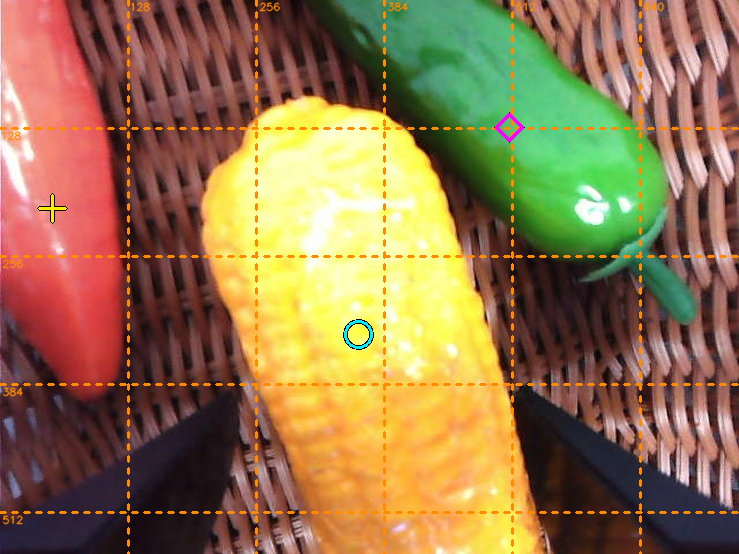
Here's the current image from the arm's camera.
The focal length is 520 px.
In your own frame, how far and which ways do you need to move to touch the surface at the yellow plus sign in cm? Move the gripper 6.6 cm to the left, 4.7 cm up and 0.1 cm back.
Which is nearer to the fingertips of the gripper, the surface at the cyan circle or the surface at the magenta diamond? That's the surface at the cyan circle.
